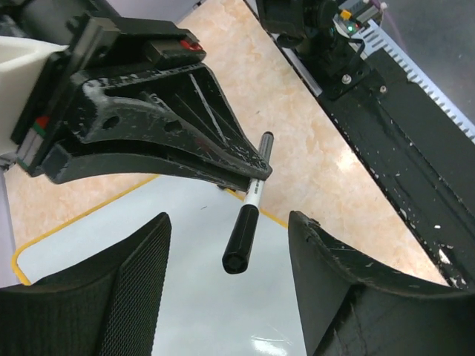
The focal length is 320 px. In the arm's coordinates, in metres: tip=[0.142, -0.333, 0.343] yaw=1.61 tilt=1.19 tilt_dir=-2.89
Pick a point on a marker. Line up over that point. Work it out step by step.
Marker: at (236, 257)
Going straight down, the gripper lands at: (242, 223)
Error right in the picture ≈ 0.002 m
Error up in the picture ≈ -0.017 m
Picture right, in the arm's axes = (cos(yaw), sin(yaw)) = (cos(1.61), sin(1.61)) = (-0.039, 0.999)
Picture up, in the arm's axes = (-sin(yaw), cos(yaw)) = (-0.999, -0.039)
Move = error right · picture right + error up · picture up = 0.002 · (-0.039, 0.999) + (-0.017) · (-0.999, -0.039) = (0.017, 0.003) m
New position = tip + move = (0.142, -0.333) + (0.017, 0.003) = (0.159, -0.330) m
Distance to move = √(0.017² + 0.003²) = 0.017 m
Lined up to begin with (within 0.02 m)? 0.017 < 0.02, so yes
